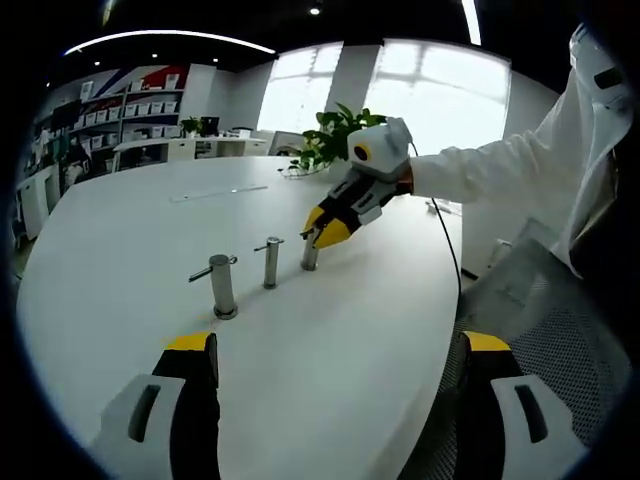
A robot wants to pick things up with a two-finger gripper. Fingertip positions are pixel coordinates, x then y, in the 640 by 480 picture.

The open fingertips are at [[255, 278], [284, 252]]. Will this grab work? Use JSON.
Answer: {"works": true}

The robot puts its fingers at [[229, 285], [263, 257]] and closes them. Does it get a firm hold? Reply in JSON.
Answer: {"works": false, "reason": "finger_hits_object"}

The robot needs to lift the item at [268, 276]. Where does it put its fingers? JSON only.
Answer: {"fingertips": [[258, 257], [282, 269]]}

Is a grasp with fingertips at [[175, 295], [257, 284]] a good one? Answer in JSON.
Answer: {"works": true}

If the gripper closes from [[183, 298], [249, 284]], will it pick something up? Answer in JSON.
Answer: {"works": true}

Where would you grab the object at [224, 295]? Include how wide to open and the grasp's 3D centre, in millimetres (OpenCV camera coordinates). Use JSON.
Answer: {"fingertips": [[200, 283], [239, 292]], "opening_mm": 42, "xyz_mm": [-108, 41, 176]}

